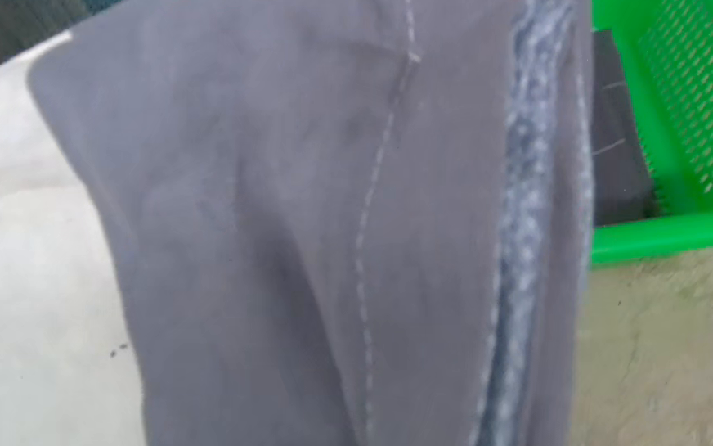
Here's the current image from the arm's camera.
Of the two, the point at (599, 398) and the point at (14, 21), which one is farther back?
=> the point at (14, 21)
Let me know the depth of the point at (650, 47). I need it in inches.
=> 14.8 inches
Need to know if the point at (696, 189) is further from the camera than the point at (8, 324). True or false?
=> true
